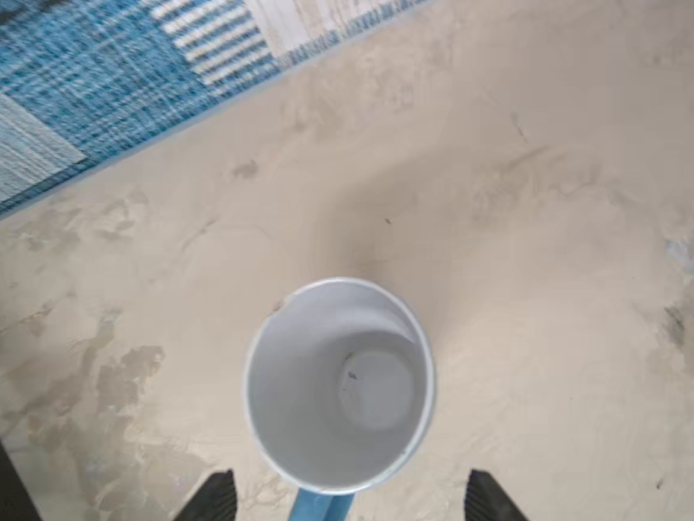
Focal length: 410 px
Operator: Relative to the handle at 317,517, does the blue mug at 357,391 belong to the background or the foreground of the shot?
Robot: the background
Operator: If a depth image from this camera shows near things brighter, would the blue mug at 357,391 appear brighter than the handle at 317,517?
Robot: no
